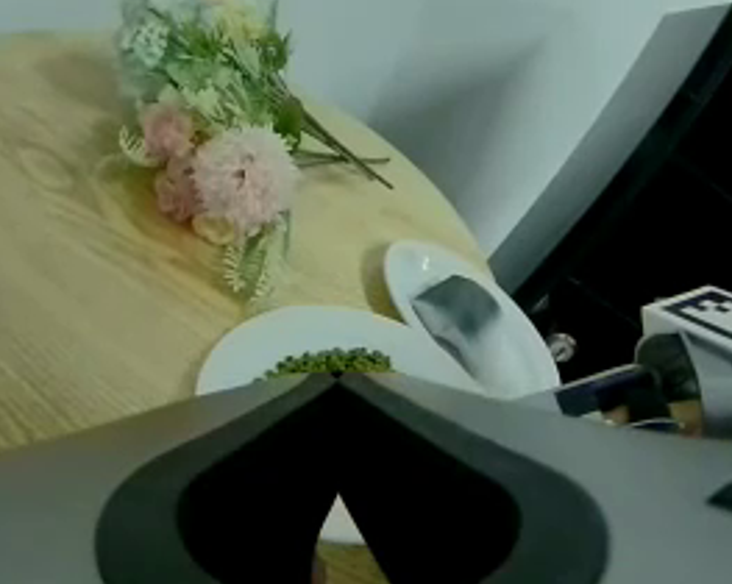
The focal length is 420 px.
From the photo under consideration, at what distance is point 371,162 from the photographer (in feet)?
1.507

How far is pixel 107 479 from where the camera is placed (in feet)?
0.216

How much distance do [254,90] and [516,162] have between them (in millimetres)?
802

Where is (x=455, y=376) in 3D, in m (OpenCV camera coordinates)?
(0.058, 0.057, 0.286)

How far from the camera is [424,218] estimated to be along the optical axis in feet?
1.428

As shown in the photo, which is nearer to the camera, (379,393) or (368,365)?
(379,393)

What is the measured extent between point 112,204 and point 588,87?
39.00 inches

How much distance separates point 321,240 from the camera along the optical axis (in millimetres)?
334

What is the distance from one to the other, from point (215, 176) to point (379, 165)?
27.0cm

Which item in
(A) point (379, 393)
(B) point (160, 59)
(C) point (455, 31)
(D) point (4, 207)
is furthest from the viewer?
(C) point (455, 31)

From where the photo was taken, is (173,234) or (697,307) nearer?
(697,307)

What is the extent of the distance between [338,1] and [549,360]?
0.577 meters

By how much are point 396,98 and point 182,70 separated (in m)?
0.549

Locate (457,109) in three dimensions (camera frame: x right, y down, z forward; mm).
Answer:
(194, -362, 793)

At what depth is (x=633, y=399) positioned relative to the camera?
0.619ft

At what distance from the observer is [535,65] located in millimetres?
750

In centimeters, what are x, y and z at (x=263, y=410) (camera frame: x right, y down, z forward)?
(-2.3, 2.7, 9.6)

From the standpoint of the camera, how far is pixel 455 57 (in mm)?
690

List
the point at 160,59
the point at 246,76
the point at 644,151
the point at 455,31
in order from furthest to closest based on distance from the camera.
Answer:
the point at 455,31, the point at 644,151, the point at 246,76, the point at 160,59

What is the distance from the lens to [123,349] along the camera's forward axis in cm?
20.4

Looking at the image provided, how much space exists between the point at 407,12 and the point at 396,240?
0.464m

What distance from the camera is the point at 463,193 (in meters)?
1.002

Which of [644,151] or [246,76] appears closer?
[246,76]
